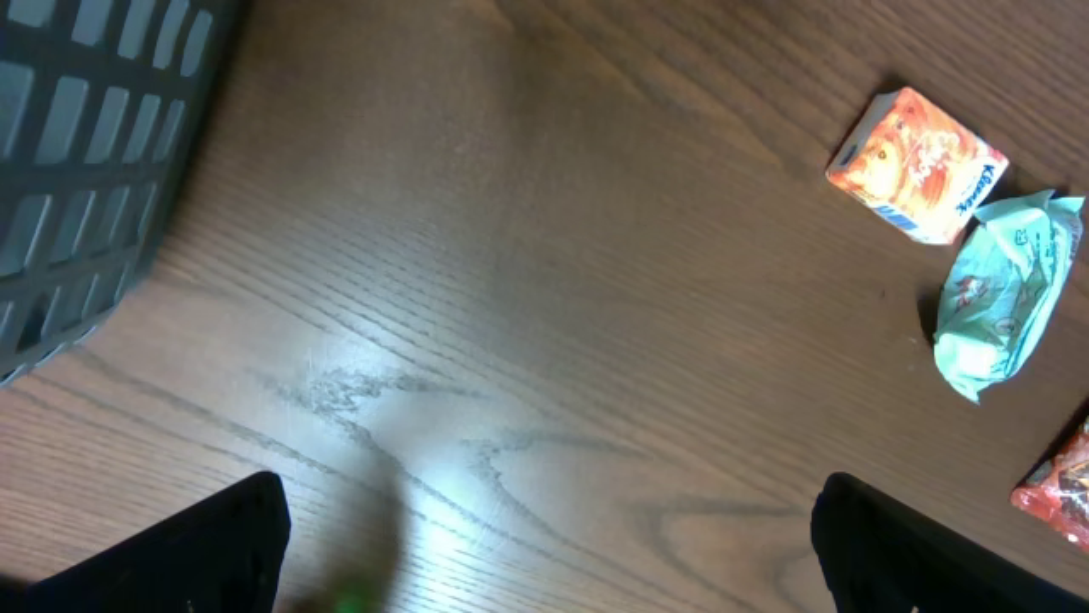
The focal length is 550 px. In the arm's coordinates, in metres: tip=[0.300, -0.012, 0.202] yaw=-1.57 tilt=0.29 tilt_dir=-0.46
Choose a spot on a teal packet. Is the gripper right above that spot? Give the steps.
Teal packet: pixel (1011, 269)
Going straight down, the gripper lands at: (495, 296)
Offset right in the image ≈ 0.285 m
Offset up in the image ≈ 0.016 m
Image right, in the arm's axes = (cos(yaw), sin(yaw)) = (cos(-1.57), sin(-1.57)) = (0.001, -1.000)
Image up, in the arm's axes = (-sin(yaw), cos(yaw)) = (1.000, 0.001)
Move = offset right × image right + offset up × image up = 0.285 × (0.001, -1.000) + 0.016 × (1.000, 0.001) = (0.016, -0.285) m
Target = tip + move = (0.300, -0.012) + (0.016, -0.285) = (0.316, -0.297) m
Length of the move = √(0.016² + (-0.285)²) = 0.285 m
Lined up (within 0.02 m)? 0.285 ≥ 0.02, so no
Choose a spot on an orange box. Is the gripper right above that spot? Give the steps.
Orange box: pixel (916, 167)
Going straight down, the gripper lands at: (495, 296)
Offset right in the image ≈ 0.212 m
Offset up in the image ≈ 0.070 m
Image right, in the arm's axes = (cos(yaw), sin(yaw)) = (cos(-1.57), sin(-1.57)) = (0.001, -1.000)
Image up, in the arm's axes = (-sin(yaw), cos(yaw)) = (1.000, 0.001)
Move = offset right × image right + offset up × image up = 0.212 × (0.001, -1.000) + 0.070 × (1.000, 0.001) = (0.070, -0.212) m
Target = tip + move = (0.300, -0.012) + (0.070, -0.212) = (0.370, -0.224) m
Length of the move = √(0.070² + (-0.212)²) = 0.223 m
Lined up (within 0.02 m)? 0.223 ≥ 0.02, so no
